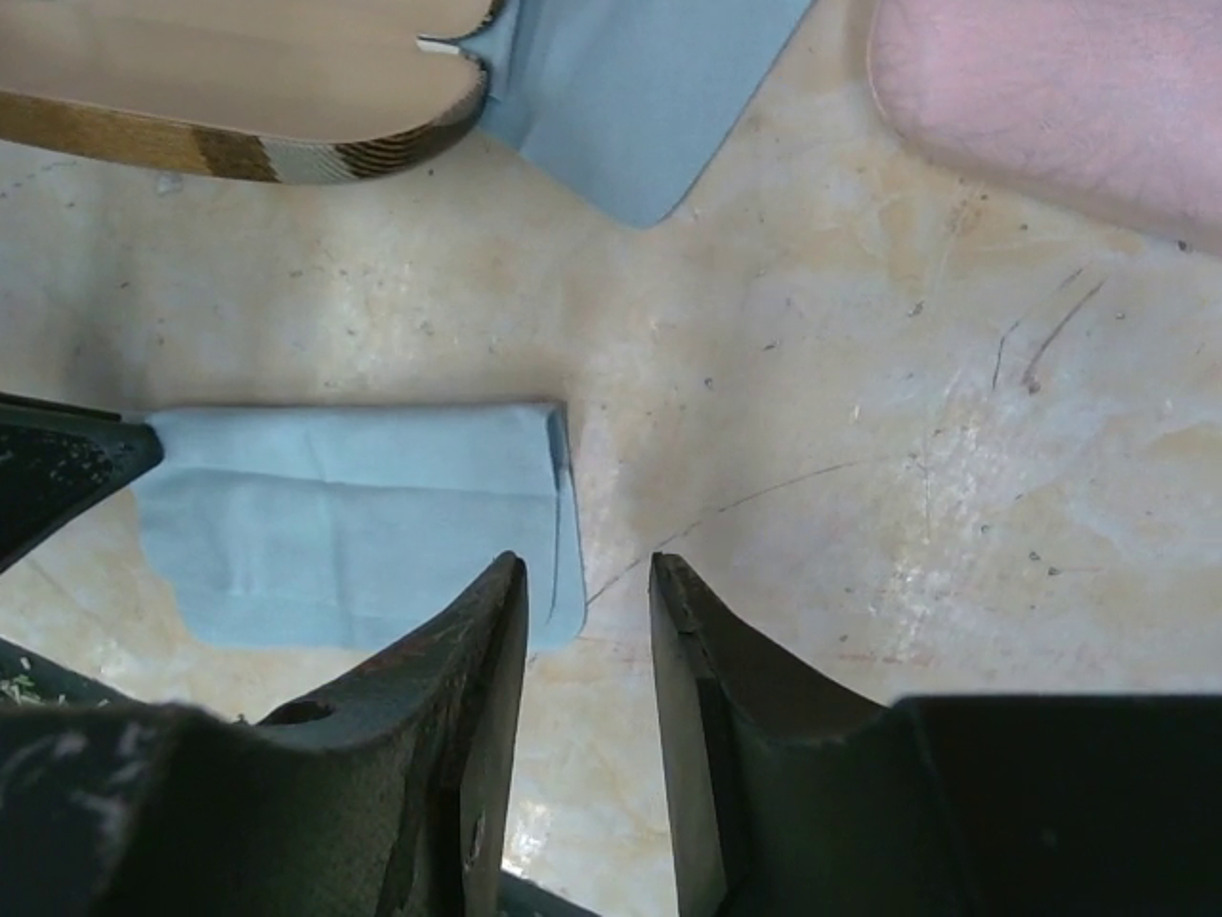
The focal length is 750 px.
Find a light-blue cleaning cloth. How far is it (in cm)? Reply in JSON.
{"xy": [302, 526], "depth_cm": 21.8}
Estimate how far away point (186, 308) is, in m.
0.216
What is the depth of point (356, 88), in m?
0.193
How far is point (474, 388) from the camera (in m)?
0.199
